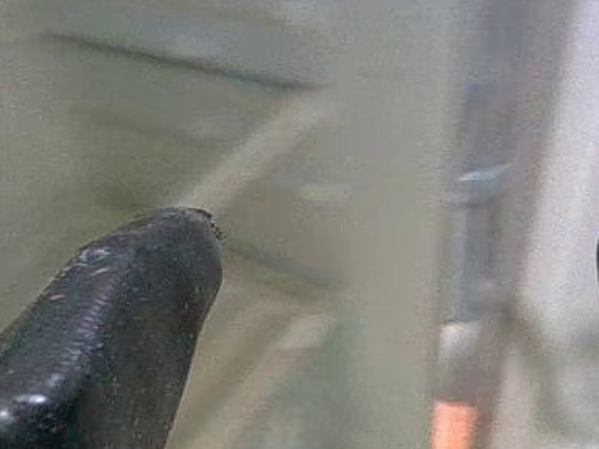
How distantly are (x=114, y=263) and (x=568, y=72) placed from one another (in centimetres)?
26.8

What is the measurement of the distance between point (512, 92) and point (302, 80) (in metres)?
0.124

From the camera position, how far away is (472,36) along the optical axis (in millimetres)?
305

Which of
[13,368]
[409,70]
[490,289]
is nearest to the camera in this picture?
[13,368]

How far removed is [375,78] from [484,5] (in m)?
0.077

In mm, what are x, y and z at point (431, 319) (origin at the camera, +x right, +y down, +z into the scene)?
(98, 71, 467)

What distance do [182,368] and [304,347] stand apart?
364 millimetres

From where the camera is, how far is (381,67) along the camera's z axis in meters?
0.343

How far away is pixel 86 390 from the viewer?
64 millimetres

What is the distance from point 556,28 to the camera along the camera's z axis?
0.280 meters

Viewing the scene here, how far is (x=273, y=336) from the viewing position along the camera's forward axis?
1.497 ft

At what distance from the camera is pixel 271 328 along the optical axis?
460 mm

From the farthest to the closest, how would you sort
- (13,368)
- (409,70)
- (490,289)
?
1. (490,289)
2. (409,70)
3. (13,368)

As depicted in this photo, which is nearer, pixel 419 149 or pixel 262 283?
pixel 419 149

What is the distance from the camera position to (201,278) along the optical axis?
9.6 cm

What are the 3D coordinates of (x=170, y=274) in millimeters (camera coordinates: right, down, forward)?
(-16, 6, 85)

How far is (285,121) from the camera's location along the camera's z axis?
0.400 meters

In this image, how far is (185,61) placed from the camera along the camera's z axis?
413mm

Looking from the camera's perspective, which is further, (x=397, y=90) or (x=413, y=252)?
(x=413, y=252)

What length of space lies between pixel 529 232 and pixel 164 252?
1.052 ft

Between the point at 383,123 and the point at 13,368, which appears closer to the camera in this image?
the point at 13,368

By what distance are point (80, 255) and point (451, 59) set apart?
0.900ft

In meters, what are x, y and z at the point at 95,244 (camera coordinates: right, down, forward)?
(-0.026, 0.003, 0.085)
